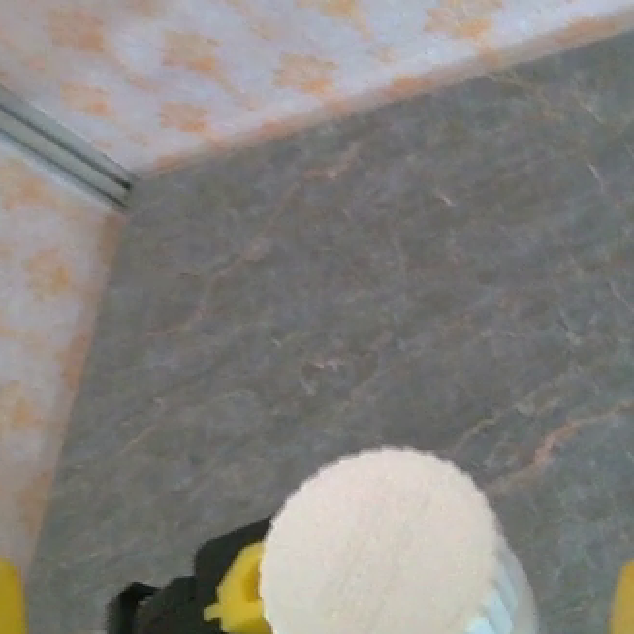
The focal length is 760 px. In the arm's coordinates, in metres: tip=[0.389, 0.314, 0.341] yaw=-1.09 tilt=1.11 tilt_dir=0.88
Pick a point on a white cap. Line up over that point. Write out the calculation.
White cap: at (396, 598)
Where the gripper would land: (433, 621)
Offset right in the image: about -0.006 m
Offset up in the image: about 0.003 m
Image right, in the arm's axes = (cos(yaw), sin(yaw)) = (cos(-1.09), sin(-1.09)) = (0.462, -0.887)
Image up, in the arm's axes = (-sin(yaw), cos(yaw)) = (0.887, 0.462)
Move = offset right * image right + offset up * image up = -0.006 * (0.462, -0.887) + 0.003 * (0.887, 0.462) = (0.000, 0.007) m
Target = tip + move = (0.389, 0.314) + (0.000, 0.007) = (0.389, 0.321) m
Length of the move = sqrt(0.000^2 + 0.007^2) = 0.007 m
Already lined up (within 0.02 m)? 0.007 < 0.02, so yes
